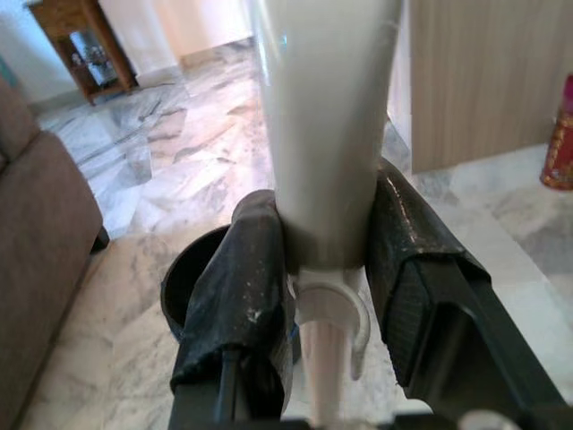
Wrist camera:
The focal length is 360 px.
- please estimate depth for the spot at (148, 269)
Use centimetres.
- 127.2 cm.
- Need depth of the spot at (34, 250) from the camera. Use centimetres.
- 98.1 cm.
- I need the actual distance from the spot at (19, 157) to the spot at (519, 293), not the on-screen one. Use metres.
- 1.379 m.
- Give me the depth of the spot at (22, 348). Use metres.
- 0.902 m.
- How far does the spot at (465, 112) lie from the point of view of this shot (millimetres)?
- 1132 mm.
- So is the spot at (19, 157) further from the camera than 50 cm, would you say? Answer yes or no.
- Yes.
